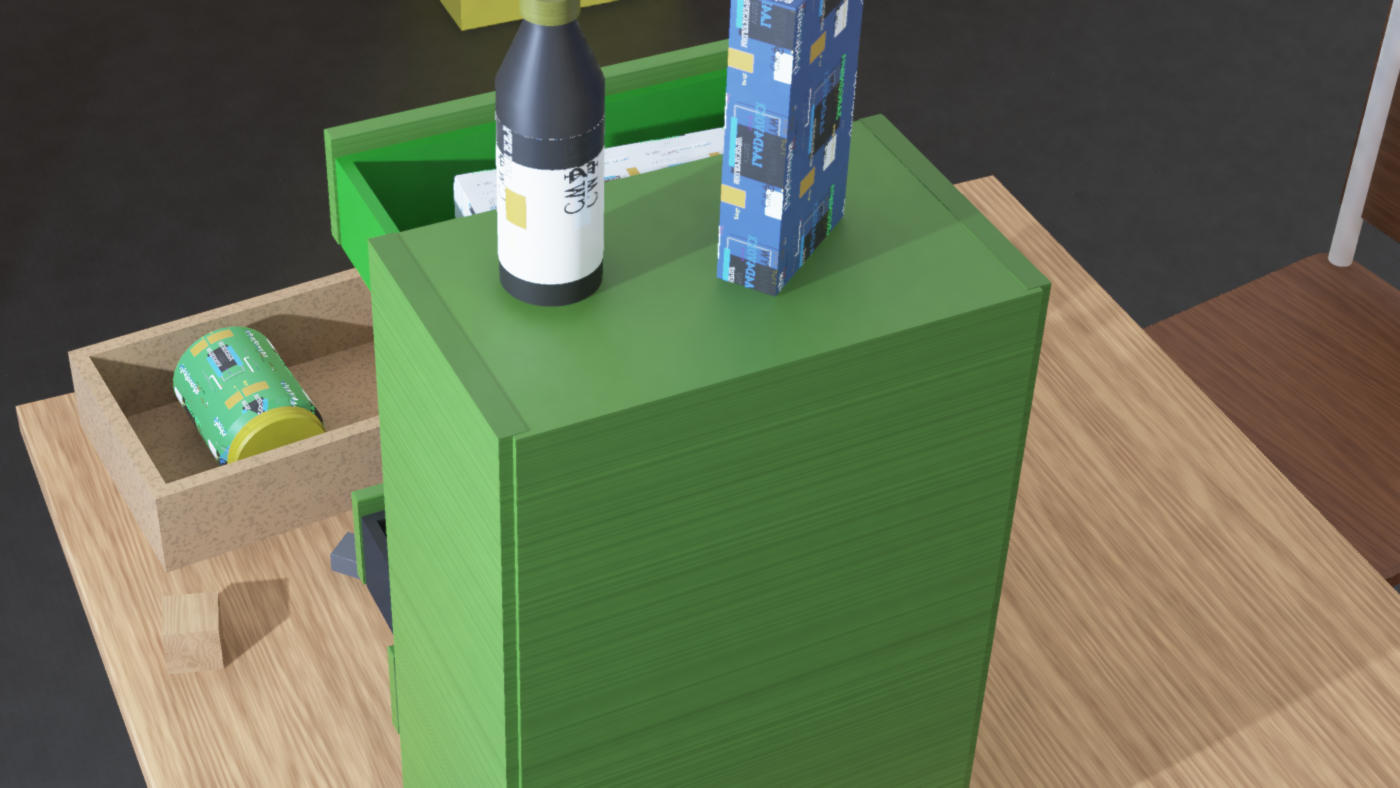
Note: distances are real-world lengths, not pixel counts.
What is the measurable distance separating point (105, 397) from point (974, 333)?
0.834 metres

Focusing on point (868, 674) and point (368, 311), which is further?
point (368, 311)

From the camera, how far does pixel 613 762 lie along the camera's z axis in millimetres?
1330

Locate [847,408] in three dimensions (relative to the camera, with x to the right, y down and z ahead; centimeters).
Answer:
(7.9, 0.8, 124.2)

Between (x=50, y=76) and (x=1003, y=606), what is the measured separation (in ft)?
8.293

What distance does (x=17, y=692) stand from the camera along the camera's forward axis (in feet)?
9.088

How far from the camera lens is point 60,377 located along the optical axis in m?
3.231

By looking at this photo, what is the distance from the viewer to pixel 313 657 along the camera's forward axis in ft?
5.618

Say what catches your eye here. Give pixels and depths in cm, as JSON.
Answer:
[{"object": "bottle", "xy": [550, 158], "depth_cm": 117.1}]

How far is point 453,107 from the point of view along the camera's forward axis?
1.411m

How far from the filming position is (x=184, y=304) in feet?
11.058

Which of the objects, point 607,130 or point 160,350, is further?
point 160,350

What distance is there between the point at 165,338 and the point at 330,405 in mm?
145

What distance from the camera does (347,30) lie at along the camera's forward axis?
156.90 inches

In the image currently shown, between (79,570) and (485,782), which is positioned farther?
(79,570)

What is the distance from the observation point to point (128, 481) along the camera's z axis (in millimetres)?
1800

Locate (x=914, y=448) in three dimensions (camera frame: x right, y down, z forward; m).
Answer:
(0.119, 0.030, 1.287)

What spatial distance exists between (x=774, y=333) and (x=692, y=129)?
0.308 meters
